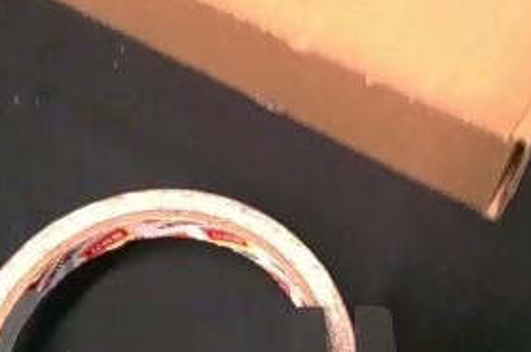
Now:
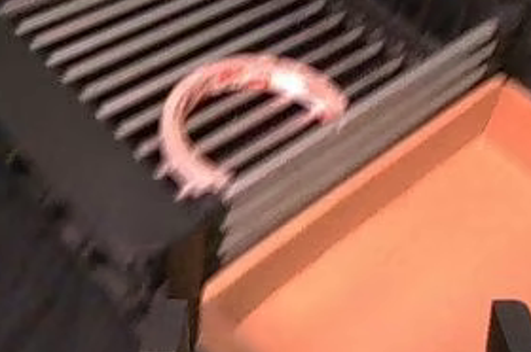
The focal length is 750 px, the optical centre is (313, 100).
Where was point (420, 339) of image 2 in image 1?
out of view
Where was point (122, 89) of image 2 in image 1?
out of view
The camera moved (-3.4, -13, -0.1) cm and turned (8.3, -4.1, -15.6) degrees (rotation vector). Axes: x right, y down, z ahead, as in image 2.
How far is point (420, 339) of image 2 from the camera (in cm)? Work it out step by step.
Match in image 1: out of view, so can't triangulate
Estimated depth ≈ 31.4 cm
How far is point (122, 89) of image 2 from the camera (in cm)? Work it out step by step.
Match in image 1: out of view, so can't triangulate
Estimated depth ≈ 39.5 cm
